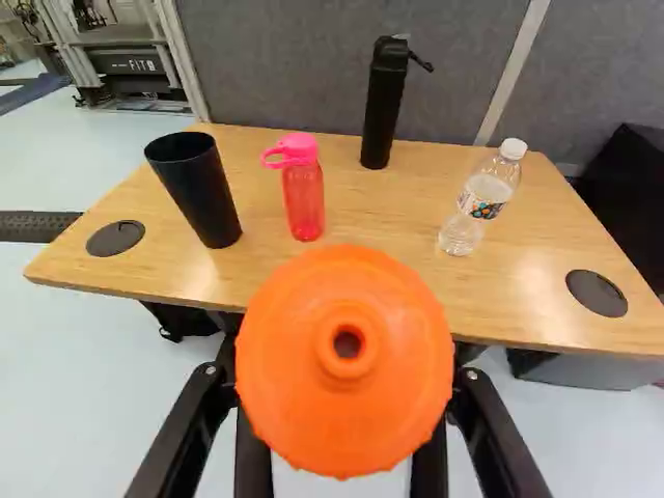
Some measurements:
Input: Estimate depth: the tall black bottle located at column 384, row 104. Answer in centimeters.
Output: around 51.0 cm
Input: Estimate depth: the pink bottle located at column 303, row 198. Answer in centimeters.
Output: around 38.3 cm
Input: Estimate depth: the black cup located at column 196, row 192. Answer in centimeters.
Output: around 34.1 cm
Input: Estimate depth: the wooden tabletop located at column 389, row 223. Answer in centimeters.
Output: around 48.9 cm
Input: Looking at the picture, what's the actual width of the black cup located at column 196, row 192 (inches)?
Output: around 3.1 in
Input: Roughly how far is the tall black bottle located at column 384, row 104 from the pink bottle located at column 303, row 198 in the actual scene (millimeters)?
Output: around 299 mm
